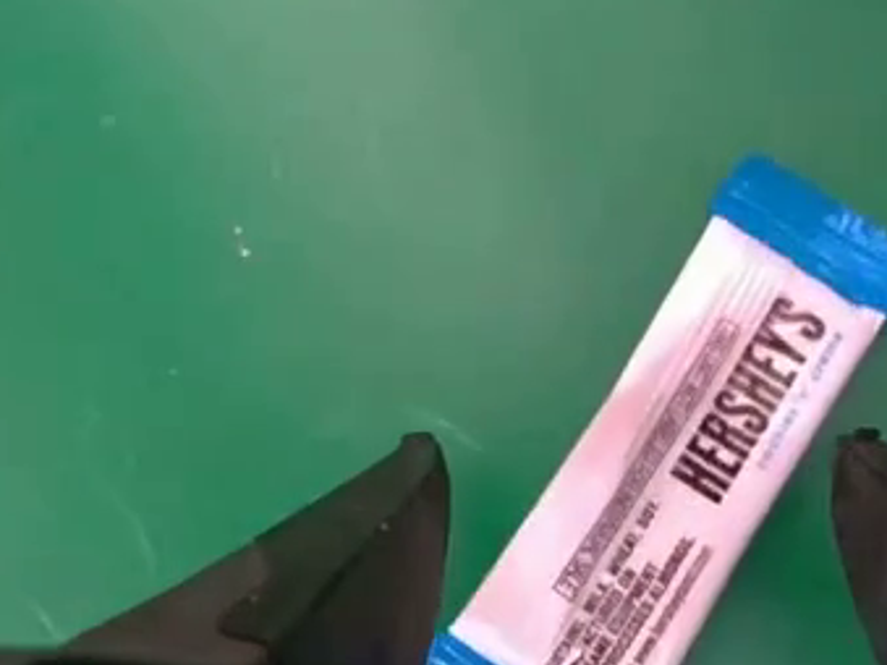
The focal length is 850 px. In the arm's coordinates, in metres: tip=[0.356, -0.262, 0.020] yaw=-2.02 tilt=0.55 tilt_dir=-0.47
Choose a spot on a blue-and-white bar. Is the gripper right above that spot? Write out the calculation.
Blue-and-white bar: at (678, 472)
Where the gripper would land: (639, 471)
Error right in the image ~ 0.005 m
Error up in the image ~ 0.000 m
Image right, in the arm's axes = (cos(yaw), sin(yaw)) = (cos(-2.02), sin(-2.02)) = (-0.434, -0.901)
Image up, in the arm's axes = (-sin(yaw), cos(yaw)) = (0.901, -0.434)
Move = error right * image right + error up * image up = 0.005 * (-0.434, -0.901) + 0.000 * (0.901, -0.434) = (-0.002, -0.005) m
Target = tip + move = (0.356, -0.262) + (-0.002, -0.005) = (0.354, -0.267) m
Distance to move = sqrt((-0.002)**2 + (-0.005)**2) = 0.005 m
Lined up (within 0.02 m)? 0.005 < 0.02, so yes
